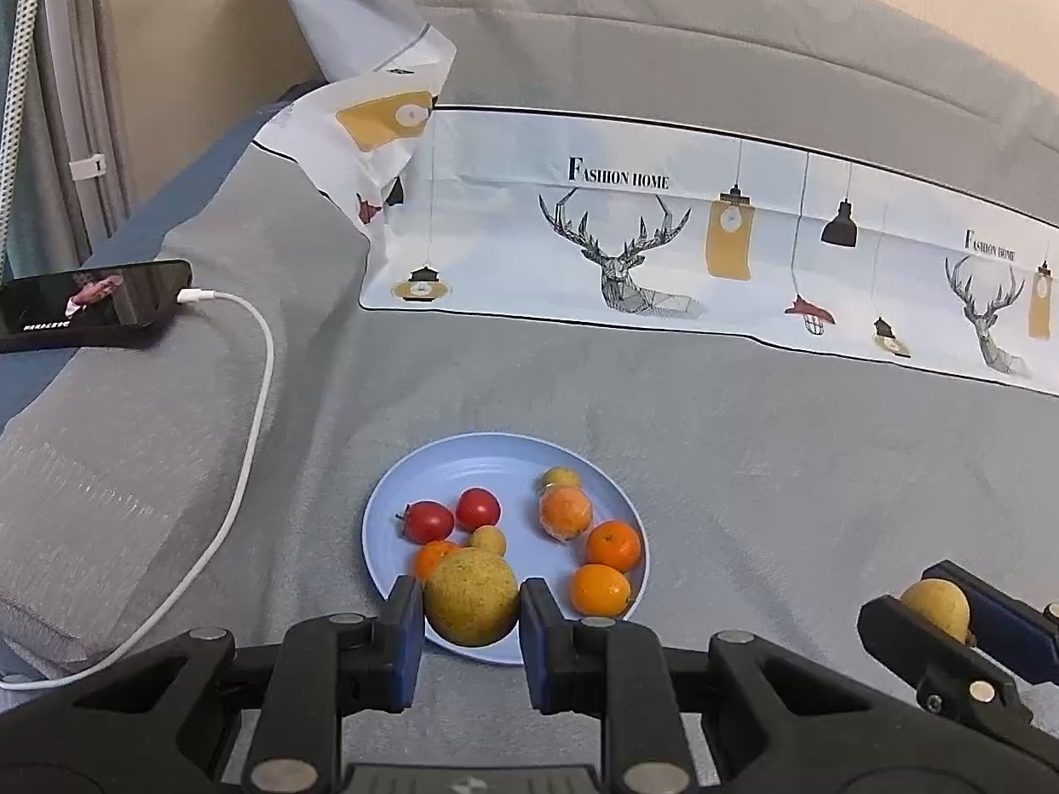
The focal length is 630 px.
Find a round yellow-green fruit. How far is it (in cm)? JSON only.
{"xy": [471, 590], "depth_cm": 13.7}
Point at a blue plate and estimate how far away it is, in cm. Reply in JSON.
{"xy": [499, 463], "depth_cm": 49.4}
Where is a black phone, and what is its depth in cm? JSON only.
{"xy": [111, 306], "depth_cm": 32.4}
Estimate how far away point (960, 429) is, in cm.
59.6
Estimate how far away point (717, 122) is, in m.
0.667
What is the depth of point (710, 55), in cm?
62.2
